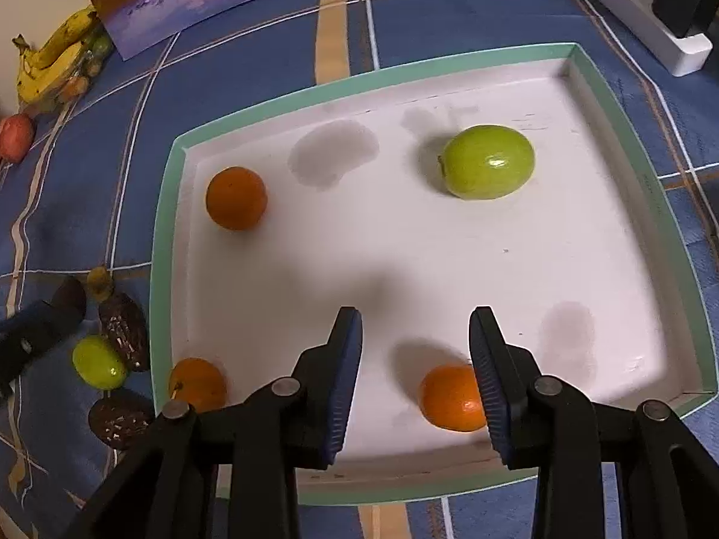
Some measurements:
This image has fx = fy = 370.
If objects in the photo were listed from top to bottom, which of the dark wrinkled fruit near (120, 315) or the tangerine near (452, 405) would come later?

The tangerine

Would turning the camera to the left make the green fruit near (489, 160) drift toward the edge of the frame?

Yes

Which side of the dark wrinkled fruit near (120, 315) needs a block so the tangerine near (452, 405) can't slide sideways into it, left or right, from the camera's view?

Right

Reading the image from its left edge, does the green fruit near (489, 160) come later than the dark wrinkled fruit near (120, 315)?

Yes

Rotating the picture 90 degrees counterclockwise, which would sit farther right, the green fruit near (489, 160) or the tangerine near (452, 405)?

The tangerine

